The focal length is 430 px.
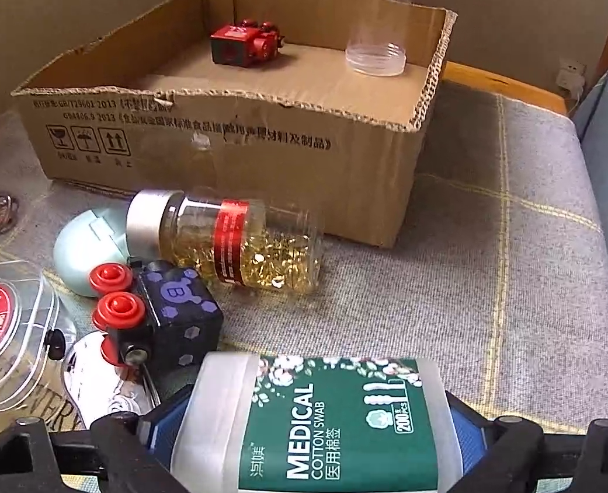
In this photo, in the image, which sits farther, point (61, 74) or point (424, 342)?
point (61, 74)

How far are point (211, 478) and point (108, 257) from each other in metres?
0.146

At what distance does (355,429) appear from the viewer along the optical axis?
4.12 inches

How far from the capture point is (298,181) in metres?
0.209

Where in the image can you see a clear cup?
(380, 25)

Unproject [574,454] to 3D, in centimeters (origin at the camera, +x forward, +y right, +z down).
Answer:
(7.4, 5.9, 4.4)

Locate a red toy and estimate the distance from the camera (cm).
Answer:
[246,44], 34.1 cm

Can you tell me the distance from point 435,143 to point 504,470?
0.273 m

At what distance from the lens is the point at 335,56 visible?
1.248 ft

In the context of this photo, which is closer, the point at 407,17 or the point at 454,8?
the point at 407,17

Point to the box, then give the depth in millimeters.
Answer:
(240,139), 202 millimeters

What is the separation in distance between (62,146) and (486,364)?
27.7cm

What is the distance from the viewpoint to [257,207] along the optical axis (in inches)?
7.76

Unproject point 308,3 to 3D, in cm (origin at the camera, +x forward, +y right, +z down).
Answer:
(37.0, 0.2, -23.2)

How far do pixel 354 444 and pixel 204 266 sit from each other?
120 mm

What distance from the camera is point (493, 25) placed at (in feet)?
3.585

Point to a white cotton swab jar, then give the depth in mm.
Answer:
[322,437], 102 mm

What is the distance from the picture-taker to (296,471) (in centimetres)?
9.3

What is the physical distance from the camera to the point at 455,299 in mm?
212

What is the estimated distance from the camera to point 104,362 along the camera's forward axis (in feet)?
0.575

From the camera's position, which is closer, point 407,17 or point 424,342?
point 424,342
